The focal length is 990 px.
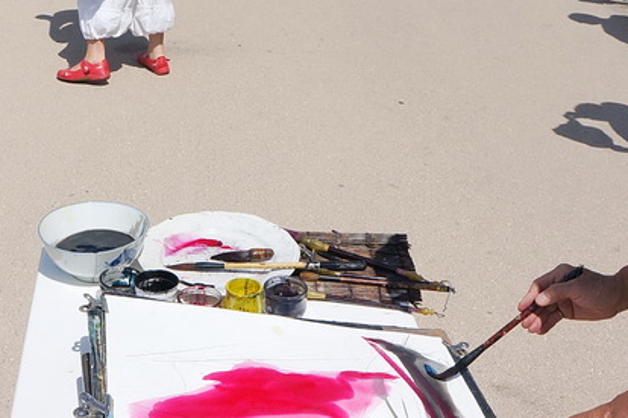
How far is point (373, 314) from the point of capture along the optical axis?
229cm

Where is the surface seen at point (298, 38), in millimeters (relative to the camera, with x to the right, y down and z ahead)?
(-109, -1147, 6649)

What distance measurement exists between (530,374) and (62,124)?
2.94m

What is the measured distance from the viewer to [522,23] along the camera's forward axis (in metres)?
7.07

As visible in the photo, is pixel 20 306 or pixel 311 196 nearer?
pixel 20 306

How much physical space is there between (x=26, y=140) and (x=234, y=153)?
1069 mm

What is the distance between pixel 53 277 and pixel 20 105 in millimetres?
3268

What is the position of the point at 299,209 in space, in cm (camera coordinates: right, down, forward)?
(-6, 0, 433)

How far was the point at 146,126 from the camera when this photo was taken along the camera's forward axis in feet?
17.1

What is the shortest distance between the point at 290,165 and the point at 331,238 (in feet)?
7.22

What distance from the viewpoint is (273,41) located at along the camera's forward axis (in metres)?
6.58

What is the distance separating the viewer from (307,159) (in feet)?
15.9

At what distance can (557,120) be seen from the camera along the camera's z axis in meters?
5.39

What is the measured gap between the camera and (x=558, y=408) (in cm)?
313

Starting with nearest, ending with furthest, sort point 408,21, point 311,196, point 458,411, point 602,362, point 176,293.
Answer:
point 458,411 → point 176,293 → point 602,362 → point 311,196 → point 408,21

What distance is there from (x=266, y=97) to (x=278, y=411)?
395 cm

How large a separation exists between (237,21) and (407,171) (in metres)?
2.66

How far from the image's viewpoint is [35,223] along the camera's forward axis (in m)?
4.15

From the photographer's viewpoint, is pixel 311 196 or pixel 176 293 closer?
pixel 176 293

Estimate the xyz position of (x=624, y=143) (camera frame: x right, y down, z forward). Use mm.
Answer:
(1570, -336, 5099)

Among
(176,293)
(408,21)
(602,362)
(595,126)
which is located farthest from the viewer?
(408,21)

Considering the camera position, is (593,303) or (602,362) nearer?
(593,303)

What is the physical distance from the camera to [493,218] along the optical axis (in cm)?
434
